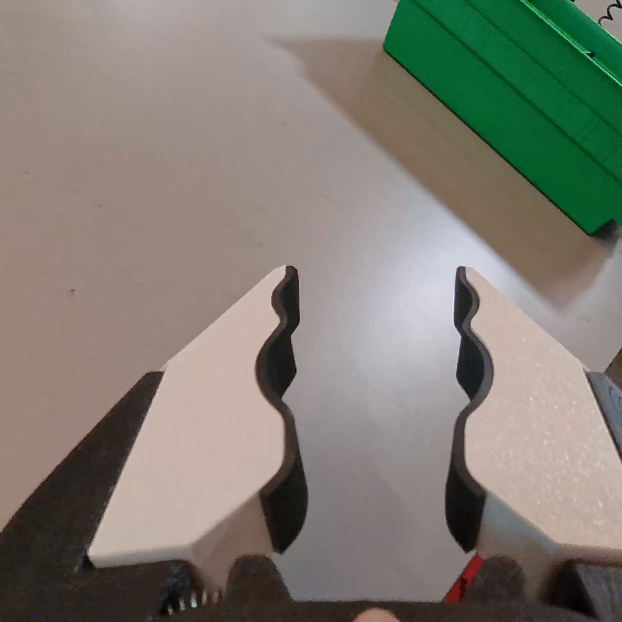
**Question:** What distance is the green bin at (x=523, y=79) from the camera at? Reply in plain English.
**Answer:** The green bin at (x=523, y=79) sits 36.8 cm from the camera.

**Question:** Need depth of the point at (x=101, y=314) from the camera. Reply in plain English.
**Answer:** From the viewpoint of this photo, the point at (x=101, y=314) is 18.3 cm away.

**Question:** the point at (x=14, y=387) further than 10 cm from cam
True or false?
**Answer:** True.

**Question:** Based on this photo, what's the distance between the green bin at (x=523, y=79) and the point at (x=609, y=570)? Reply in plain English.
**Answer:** As the crow flies, the green bin at (x=523, y=79) to the point at (x=609, y=570) is 40.8 cm.

